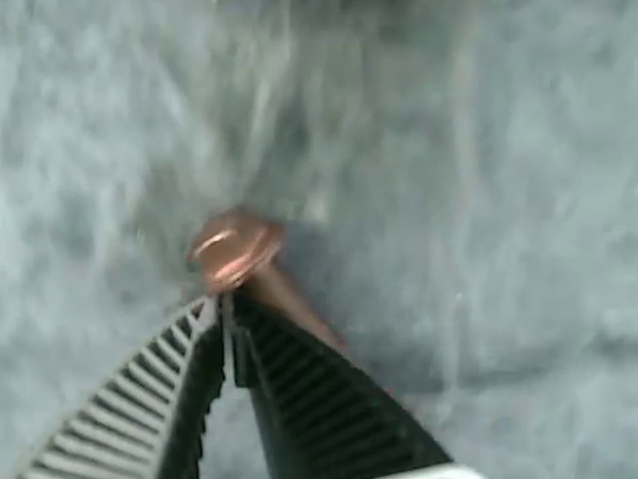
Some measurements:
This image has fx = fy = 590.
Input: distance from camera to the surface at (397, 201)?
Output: 125mm or so.
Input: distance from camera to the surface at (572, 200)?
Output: 131mm or so.
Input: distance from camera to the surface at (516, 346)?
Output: 134mm or so.
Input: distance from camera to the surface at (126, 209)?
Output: 120mm or so.
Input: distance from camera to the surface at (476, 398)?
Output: 135mm or so.
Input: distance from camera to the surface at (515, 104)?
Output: 125mm or so.
